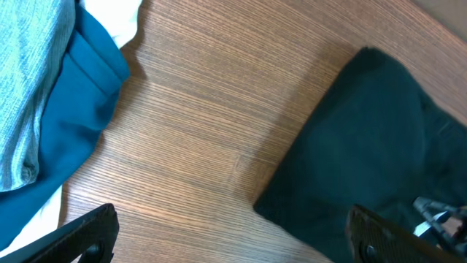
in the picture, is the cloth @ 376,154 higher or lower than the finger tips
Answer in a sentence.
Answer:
In the picture, the cloth @ 376,154 appears higher than the finger tips.
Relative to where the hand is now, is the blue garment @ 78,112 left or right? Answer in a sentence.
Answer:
It's left for the blue garment @ 78,112.
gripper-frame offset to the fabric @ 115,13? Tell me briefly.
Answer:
Roughly 106mm to the left, 75mm up and 165mm forward.
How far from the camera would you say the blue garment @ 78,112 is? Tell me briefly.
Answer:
190mm.
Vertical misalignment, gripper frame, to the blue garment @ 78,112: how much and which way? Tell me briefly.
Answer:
A correction of 3mm up.
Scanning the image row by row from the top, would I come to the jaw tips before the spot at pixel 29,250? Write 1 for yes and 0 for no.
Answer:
1.
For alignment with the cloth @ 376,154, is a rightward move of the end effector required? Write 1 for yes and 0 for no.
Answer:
1
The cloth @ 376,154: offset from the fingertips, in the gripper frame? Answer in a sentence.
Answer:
The TCP reaches the cloth @ 376,154 after a tool-frame translation of 197mm to the right, 98mm down and 207mm forward.
